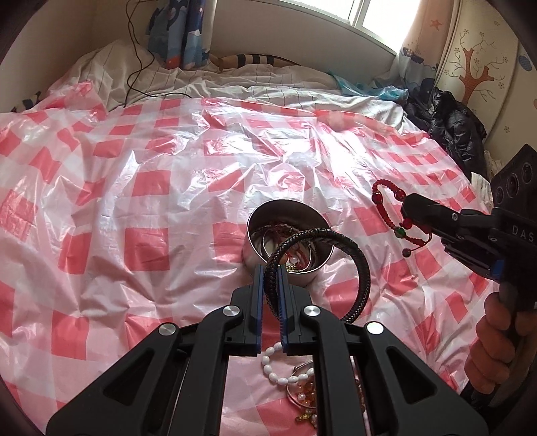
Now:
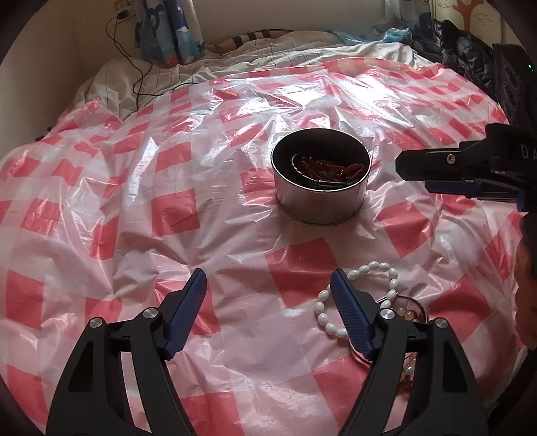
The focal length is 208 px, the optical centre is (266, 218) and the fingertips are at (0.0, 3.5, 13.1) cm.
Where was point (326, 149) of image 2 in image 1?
[295, 226]
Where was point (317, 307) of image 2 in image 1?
[264, 359]
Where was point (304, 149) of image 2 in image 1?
[276, 221]
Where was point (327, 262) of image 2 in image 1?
[276, 325]
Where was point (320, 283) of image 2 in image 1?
[268, 341]
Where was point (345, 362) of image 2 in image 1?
[282, 402]
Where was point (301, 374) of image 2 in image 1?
[248, 407]
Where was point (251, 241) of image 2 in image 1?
[214, 295]
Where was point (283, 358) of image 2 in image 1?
[233, 394]
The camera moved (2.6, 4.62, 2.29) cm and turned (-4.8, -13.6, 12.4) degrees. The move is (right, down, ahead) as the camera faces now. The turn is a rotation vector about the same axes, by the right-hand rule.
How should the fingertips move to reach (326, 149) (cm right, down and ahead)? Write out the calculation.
In image 1: (295, 226)
Lens distortion: too large to triangulate
Estimated depth: about 22.3 cm
Right of the camera: about 6.9 cm
Down from the camera: about -7.9 cm
Offset = (right, down, depth) - fingertips = (6.9, -7.9, 22.3) - (0.0, 3.5, 13.1) = (6.9, -11.4, 9.2) cm
If I closed now, would that point be between the fingertips? no
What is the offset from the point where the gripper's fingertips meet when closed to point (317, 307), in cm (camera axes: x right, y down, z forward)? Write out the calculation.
In image 1: (264, 359)
Lens distortion: too large to triangulate
Estimated depth: about 14.7 cm
Right of the camera: about 3.9 cm
Down from the camera: about 6.9 cm
Offset = (right, down, depth) - fingertips = (3.9, 6.9, 14.7) - (0.0, 3.5, 13.1) = (3.9, 3.4, 1.6) cm
If I closed now, would that point be between the fingertips? no
